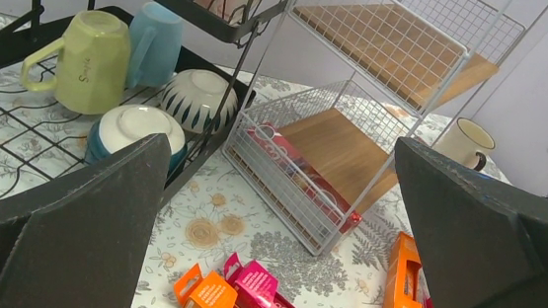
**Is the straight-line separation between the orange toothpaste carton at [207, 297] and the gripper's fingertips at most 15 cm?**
no

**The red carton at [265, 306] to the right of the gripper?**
no

